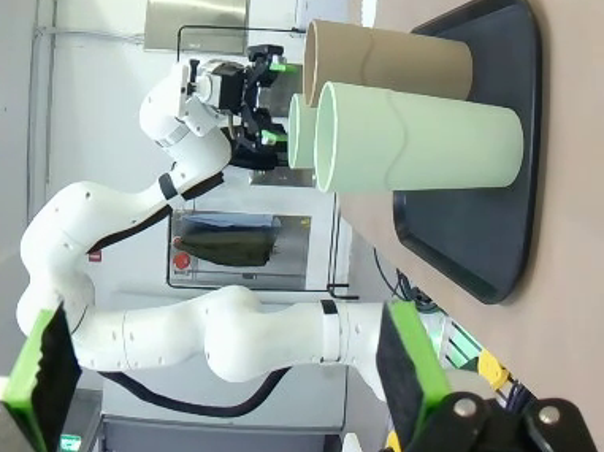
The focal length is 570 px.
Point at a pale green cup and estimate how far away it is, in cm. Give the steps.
Position in the image: (381, 140)
Edge pixels: (414, 189), (424, 96)
Size in the image = √((424 - 414)² + (189 - 96)²) = 94 px
Physical size ≈ 7.2 cm
Distance = focal length × physical size / size in the image = 570 × 7.2 / 94 = 43.7 cm
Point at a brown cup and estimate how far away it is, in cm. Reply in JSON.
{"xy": [406, 62], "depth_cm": 50.7}
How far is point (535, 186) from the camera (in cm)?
38.8
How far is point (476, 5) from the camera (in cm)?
47.4
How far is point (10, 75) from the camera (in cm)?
380.5
